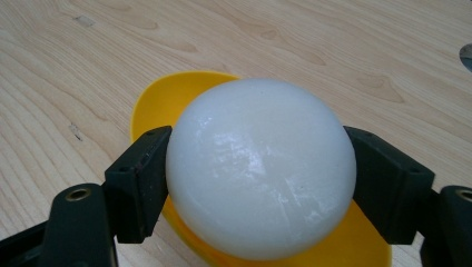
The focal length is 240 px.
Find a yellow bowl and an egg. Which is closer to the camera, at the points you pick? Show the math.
Yellow bowl: at (167, 102), depth ≈ 11.3 cm
Egg: at (261, 159), depth ≈ 7.3 cm
Compare the depths: 7.3 < 11.3
Closer: egg
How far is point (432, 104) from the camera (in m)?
0.19
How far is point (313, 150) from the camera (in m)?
0.07
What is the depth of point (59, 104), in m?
0.18
